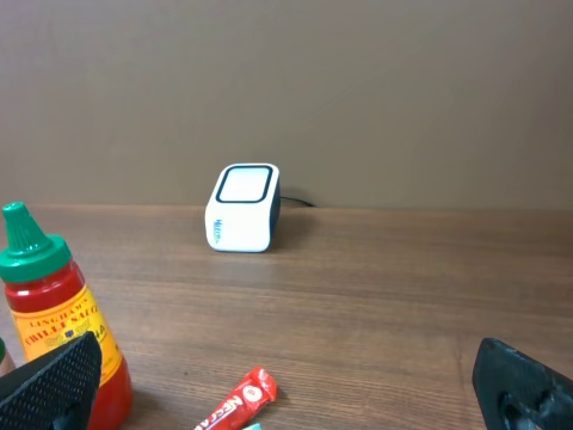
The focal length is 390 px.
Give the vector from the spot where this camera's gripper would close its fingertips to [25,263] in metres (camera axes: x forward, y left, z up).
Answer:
(0.133, 0.154, 0.006)

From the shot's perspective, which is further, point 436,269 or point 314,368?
point 436,269

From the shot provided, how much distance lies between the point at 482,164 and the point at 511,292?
23.1 centimetres

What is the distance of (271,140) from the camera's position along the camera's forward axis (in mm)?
620

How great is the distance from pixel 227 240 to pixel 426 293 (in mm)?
258

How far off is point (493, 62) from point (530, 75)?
52mm

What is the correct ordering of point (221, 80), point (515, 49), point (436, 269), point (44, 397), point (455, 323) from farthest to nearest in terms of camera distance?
point (221, 80), point (515, 49), point (436, 269), point (455, 323), point (44, 397)

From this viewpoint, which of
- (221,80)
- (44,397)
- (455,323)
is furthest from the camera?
(221,80)

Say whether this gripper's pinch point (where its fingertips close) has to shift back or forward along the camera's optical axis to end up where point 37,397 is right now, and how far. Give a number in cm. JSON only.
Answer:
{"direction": "back", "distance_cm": 2.3}

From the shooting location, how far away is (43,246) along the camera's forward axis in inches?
9.37

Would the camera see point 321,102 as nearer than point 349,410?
No

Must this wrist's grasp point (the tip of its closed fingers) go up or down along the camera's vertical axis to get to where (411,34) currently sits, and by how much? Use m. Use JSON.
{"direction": "up", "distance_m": 0.277}

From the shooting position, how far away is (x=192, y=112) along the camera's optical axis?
0.626m

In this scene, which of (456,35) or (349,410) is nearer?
(349,410)

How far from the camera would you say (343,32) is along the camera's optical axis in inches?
20.90

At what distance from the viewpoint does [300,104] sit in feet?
1.923

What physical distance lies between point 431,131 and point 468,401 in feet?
1.264

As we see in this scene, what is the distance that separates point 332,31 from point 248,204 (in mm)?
266

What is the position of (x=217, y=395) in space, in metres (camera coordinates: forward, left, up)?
(0.316, 0.056, -0.148)

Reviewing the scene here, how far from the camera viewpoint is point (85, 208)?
0.719 meters

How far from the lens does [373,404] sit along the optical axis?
0.298 meters

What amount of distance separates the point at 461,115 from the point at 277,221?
0.303 meters

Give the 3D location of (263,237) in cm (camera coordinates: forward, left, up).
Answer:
(51.1, 3.0, -2.9)

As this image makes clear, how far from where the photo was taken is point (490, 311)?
1.262ft

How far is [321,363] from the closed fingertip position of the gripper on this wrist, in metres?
0.264

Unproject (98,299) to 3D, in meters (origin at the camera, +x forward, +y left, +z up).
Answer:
(0.453, 0.220, -0.099)

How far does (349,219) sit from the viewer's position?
0.599 meters
